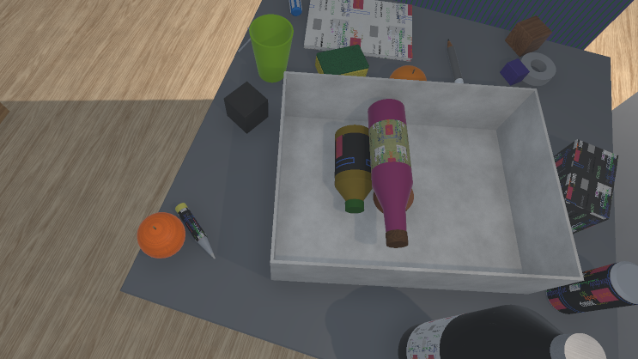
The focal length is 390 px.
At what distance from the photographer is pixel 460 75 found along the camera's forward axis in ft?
2.536

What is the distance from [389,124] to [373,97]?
0.078m

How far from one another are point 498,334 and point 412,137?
1.408 ft

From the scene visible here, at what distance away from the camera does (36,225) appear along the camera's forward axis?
1.217m

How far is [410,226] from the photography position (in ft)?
2.113

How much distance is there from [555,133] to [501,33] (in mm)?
250

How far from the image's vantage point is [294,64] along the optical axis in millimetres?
763

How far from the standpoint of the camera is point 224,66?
1.558 meters

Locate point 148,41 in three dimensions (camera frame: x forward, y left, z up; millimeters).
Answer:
(1574, 704, 570)

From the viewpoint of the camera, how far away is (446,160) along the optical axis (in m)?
0.704

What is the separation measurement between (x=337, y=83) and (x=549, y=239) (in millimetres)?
387

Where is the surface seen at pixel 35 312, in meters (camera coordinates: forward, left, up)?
(1.111, 0.854, -0.399)

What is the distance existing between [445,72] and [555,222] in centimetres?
36.4

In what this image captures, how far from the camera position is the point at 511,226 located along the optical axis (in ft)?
2.174

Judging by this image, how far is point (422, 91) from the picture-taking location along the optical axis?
640 mm

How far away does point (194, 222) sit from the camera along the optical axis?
59.3 cm

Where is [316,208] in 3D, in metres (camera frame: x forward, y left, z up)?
(0.640, 0.005, -0.048)

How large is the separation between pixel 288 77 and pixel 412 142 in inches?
10.06
